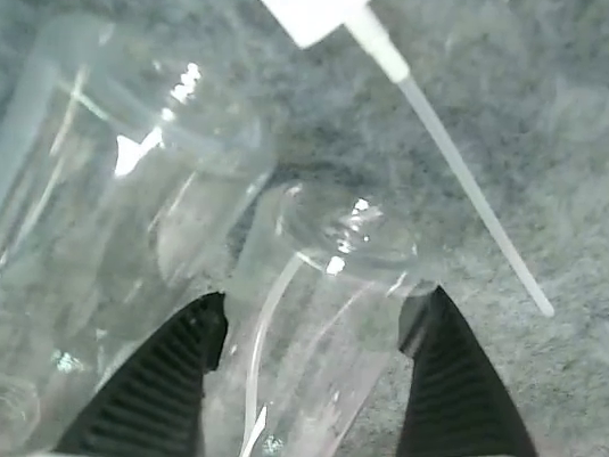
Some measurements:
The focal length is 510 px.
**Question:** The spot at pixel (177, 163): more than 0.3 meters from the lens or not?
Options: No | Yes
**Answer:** No

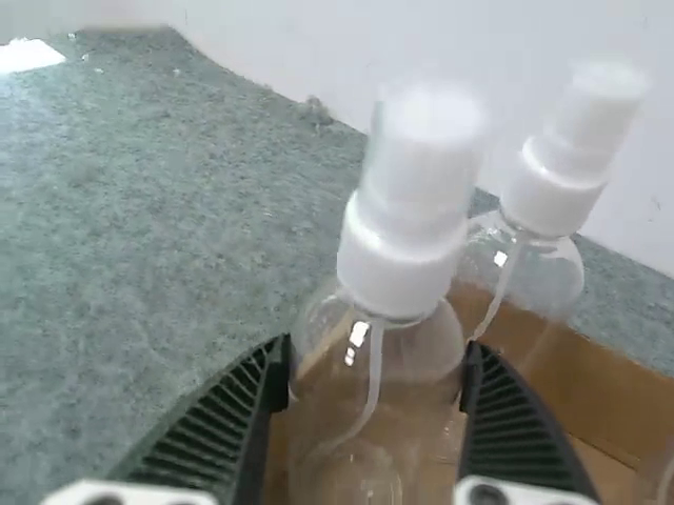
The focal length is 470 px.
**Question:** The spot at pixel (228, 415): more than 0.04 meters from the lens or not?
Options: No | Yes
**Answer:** Yes

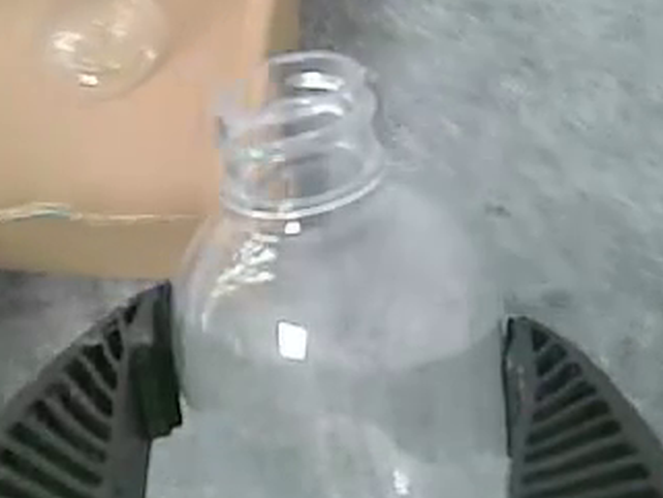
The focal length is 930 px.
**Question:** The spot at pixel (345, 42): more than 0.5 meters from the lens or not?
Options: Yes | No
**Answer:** No

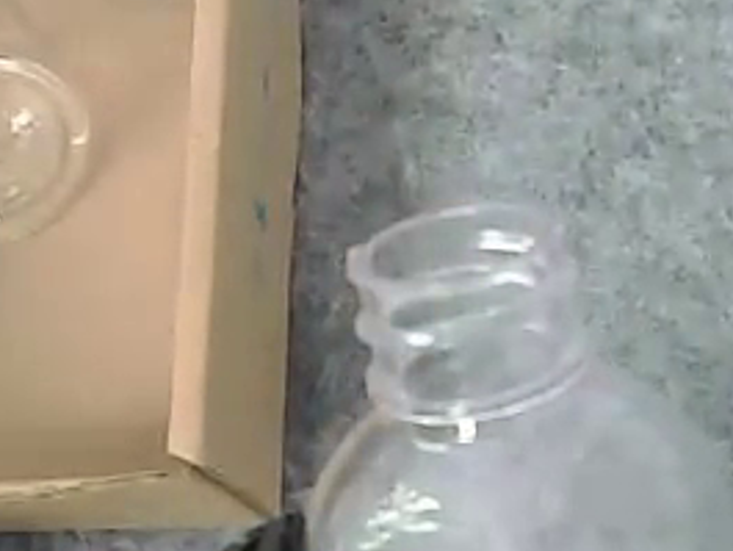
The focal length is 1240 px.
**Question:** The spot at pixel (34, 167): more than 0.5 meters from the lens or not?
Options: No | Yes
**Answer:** No

